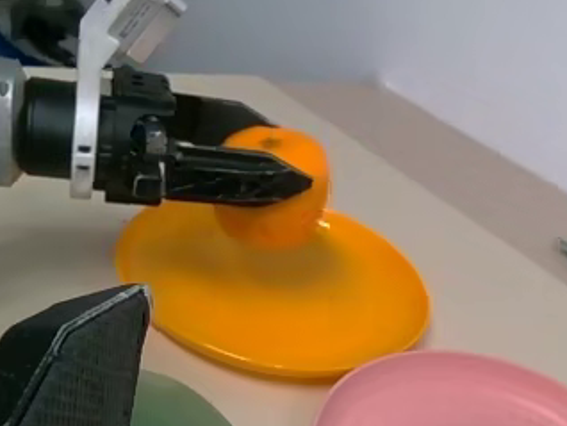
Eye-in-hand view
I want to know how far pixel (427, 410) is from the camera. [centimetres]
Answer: I'd say 36.4 centimetres.
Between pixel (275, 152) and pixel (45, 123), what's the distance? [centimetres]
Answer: Somewhere around 11.4 centimetres.
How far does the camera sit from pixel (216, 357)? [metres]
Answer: Close to 0.365 metres.
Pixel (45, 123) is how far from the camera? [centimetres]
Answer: Approximately 33.3 centimetres.
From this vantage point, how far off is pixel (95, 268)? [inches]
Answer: I'd say 16.7 inches.
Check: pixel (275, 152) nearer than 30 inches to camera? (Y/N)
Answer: Y
